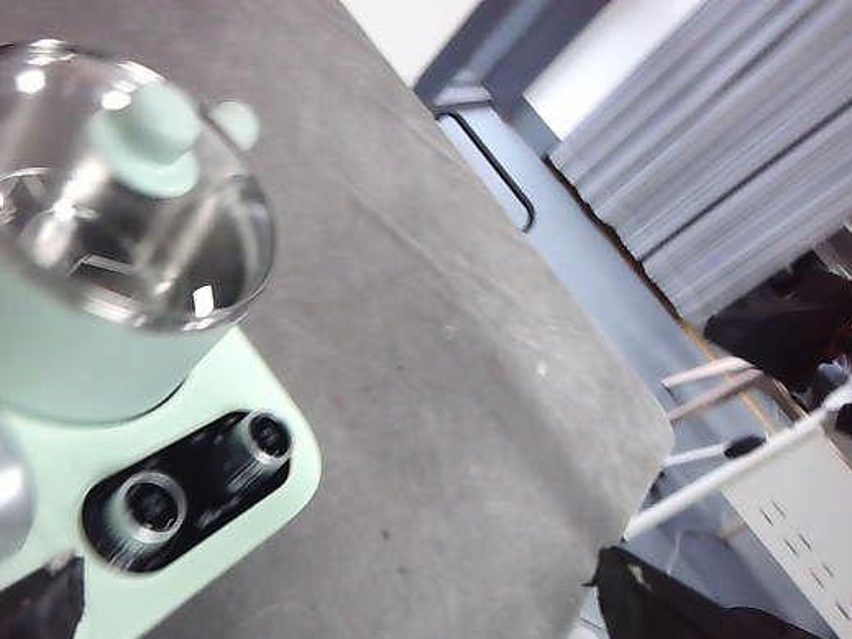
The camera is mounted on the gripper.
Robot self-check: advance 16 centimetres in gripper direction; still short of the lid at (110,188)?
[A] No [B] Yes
B
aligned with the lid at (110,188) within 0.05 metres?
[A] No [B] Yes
A
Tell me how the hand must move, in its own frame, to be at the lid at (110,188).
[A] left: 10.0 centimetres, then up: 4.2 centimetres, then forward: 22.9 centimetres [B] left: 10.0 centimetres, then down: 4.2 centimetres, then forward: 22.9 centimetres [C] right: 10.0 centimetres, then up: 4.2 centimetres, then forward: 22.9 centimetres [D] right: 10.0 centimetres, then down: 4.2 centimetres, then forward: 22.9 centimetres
A
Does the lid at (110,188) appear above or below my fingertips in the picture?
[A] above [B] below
A
